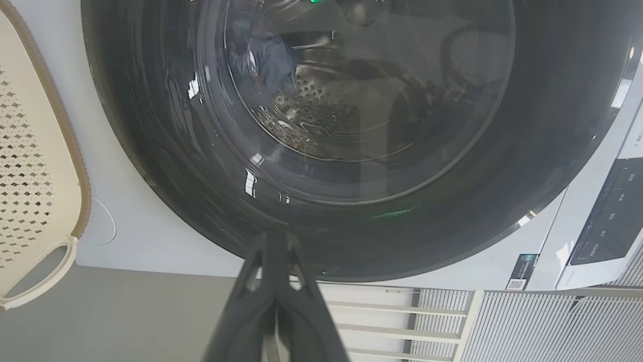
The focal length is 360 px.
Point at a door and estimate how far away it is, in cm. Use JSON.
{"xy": [555, 144], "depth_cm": 30.7}
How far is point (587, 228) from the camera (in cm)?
37.3
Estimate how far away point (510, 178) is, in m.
0.335
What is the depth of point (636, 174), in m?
0.329
